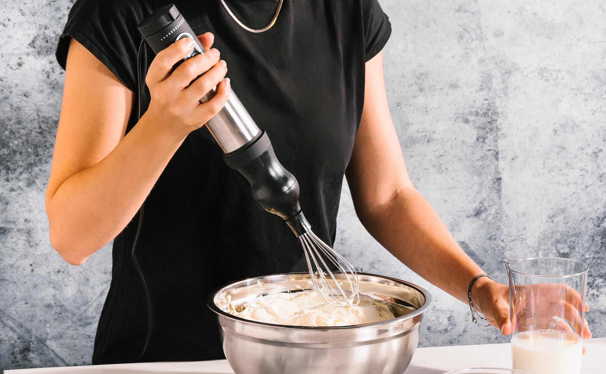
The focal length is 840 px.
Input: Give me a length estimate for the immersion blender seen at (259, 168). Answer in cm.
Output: Roughly 38.5 centimetres.
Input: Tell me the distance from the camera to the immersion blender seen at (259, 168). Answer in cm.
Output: Roughly 91.3 centimetres.
